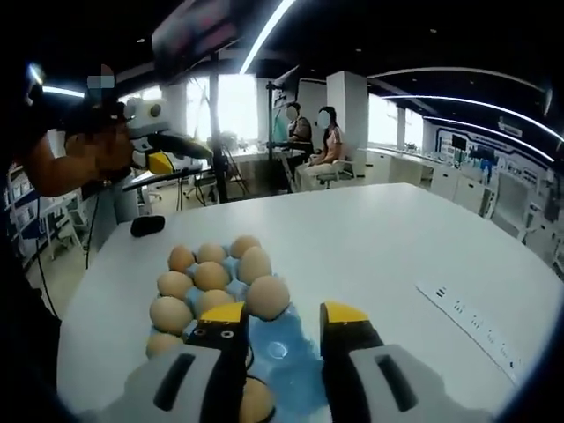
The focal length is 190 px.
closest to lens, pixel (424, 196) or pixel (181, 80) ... Pixel (424, 196).
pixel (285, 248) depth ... 0.3 m.
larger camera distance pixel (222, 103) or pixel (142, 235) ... Pixel (222, 103).
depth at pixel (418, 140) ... 5.1 m.
